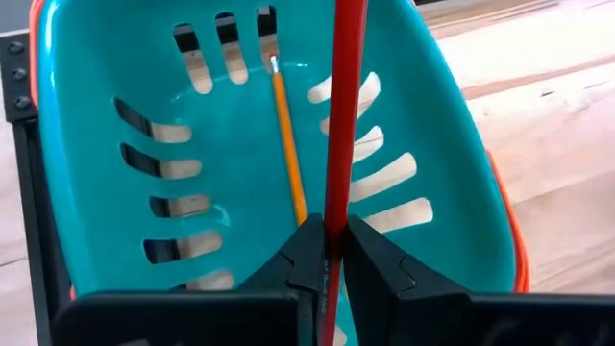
Compute the depth of the thin red pencil seen at x=336, y=222 in camera coordinates. I need it in cm. Reply in plain English.
Answer: It's roughly 9.4 cm from the lens.
You're looking through the wrist camera. How would you move to aim straight at the thin red pencil seen at x=336, y=222, in cm? Reply in plain English.
Answer: Correction is 0.2 cm left and 1.0 cm up.
